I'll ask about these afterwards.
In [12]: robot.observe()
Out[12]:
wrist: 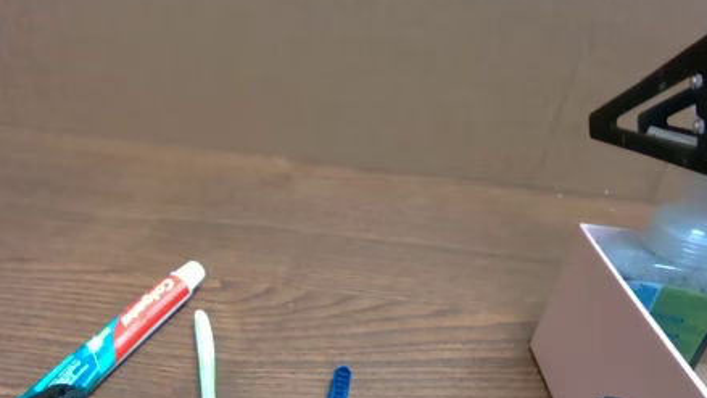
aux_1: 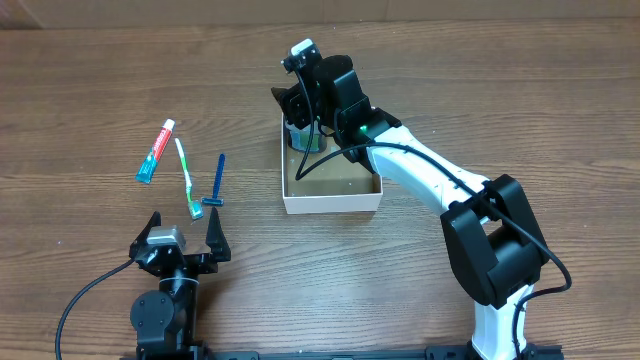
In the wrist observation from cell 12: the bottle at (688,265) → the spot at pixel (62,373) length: 0.352 m
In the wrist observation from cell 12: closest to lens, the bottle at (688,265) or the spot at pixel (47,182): the bottle at (688,265)
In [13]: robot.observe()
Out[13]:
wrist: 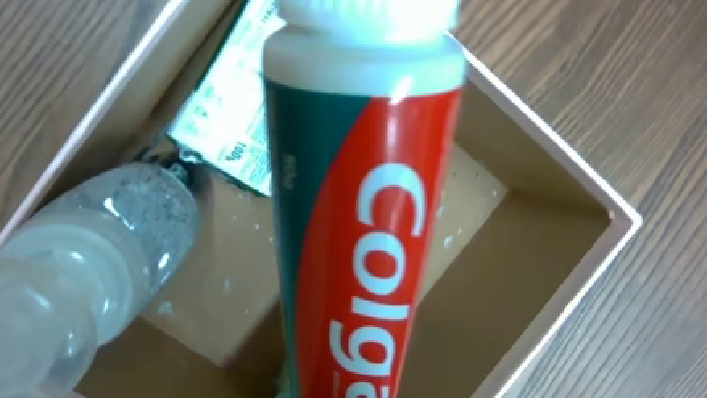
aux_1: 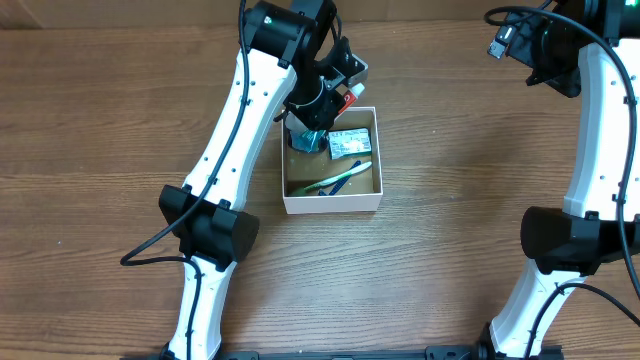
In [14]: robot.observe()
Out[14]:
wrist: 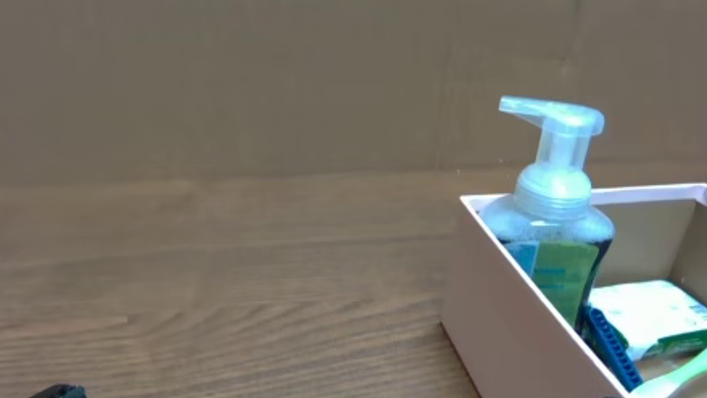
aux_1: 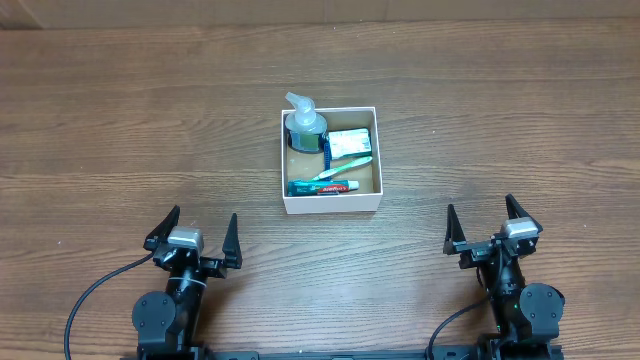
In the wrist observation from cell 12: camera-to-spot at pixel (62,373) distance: 0.283 m
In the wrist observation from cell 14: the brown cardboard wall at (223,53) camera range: 0.551 m
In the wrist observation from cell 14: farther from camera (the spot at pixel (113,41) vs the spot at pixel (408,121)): the spot at pixel (408,121)
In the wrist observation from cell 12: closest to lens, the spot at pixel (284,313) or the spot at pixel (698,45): the spot at pixel (698,45)
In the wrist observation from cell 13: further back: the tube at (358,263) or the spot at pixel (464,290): the spot at pixel (464,290)
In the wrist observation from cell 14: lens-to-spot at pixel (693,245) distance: 0.385 m
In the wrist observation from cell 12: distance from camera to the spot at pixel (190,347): 0.330 m
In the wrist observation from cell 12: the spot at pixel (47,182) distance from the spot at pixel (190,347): 0.281 m
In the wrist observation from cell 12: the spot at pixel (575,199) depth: 0.622 m
